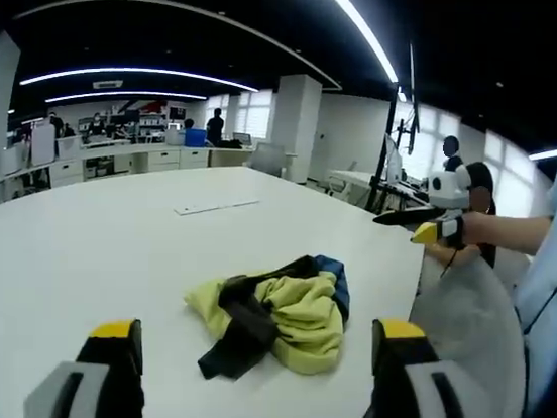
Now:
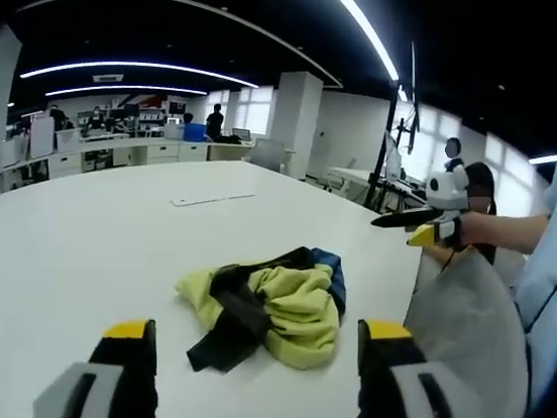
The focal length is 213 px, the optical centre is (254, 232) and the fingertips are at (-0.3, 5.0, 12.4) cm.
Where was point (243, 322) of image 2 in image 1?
[251, 332]
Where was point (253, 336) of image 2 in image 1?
[261, 345]
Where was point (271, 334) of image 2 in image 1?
[279, 342]
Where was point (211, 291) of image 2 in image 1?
[219, 302]
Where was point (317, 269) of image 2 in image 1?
[321, 276]
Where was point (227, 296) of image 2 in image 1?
[236, 307]
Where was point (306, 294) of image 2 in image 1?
[311, 302]
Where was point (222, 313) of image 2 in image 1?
[231, 323]
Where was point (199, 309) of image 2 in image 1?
[208, 320]
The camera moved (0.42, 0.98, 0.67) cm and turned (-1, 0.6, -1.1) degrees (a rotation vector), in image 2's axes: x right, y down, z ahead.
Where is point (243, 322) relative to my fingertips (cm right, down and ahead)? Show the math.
Match in image 1: (251, 332)
Lens distortion: small
With the camera's turn undone = (251, 332) rotated by (1, -0.6, 1.1) degrees = (247, 327)
Parallax in y = 327 - 322 = 5 px, too small to triangulate
Depth ≈ 19.6 cm
Right of the camera ≈ -1.1 cm
Down from the camera ≈ 8.8 cm
Offset = (right, down, depth) - fingertips = (-1.1, 8.8, 19.6) - (-0.3, 5.0, 12.4) = (-0.8, 3.8, 7.2) cm
Between the fingers? no
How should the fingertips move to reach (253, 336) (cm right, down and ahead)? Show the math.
Match in image 1: (261, 345)
Lens distortion: too large to triangulate
Depth ≈ 19.3 cm
Right of the camera ≈ -0.1 cm
Down from the camera ≈ 10.3 cm
Offset = (right, down, depth) - fingertips = (-0.1, 10.3, 19.3) - (-0.3, 5.0, 12.4) = (0.2, 5.3, 6.9) cm
Between the fingers? no
